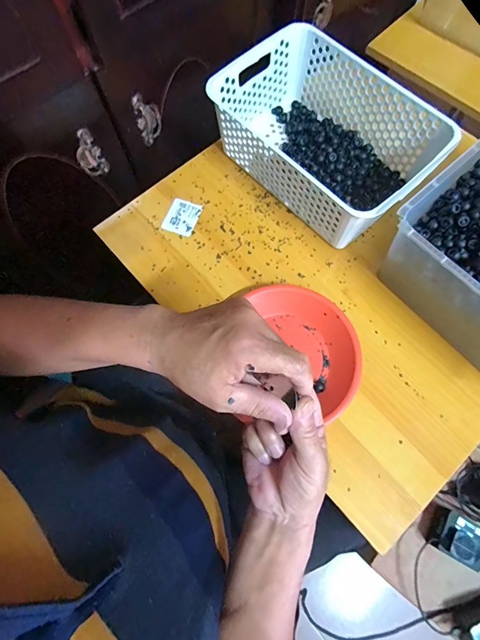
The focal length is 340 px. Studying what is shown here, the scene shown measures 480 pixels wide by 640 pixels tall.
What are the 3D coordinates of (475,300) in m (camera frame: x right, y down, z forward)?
(0.267, -0.022, 0.386)

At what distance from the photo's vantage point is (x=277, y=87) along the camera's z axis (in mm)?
575

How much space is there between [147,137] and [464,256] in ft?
1.727

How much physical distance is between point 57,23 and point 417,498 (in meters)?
0.700

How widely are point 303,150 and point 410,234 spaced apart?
0.920 ft

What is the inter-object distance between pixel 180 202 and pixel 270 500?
1.473 feet

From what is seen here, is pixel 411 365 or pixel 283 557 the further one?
pixel 411 365

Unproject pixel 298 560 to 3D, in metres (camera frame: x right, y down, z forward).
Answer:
(0.052, 0.211, 0.299)

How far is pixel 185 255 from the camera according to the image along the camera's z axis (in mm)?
524

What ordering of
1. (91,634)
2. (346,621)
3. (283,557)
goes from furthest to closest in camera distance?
(346,621)
(283,557)
(91,634)

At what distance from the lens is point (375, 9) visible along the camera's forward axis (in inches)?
27.82

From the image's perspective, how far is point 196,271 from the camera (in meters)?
0.517

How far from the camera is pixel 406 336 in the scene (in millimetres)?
483

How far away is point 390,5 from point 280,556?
1008mm

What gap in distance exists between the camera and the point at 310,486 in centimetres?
27.8

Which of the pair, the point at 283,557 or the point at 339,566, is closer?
the point at 283,557

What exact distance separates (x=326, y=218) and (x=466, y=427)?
332 mm

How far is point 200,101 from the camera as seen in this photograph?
605 mm

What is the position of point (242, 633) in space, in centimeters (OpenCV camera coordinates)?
(0.2, 27.3, 29.6)

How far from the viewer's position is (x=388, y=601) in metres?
0.749

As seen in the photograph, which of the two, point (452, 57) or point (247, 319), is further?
point (452, 57)

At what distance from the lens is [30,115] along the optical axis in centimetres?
44.6

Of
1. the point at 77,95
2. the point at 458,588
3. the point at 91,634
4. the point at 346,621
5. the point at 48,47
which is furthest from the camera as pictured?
the point at 346,621
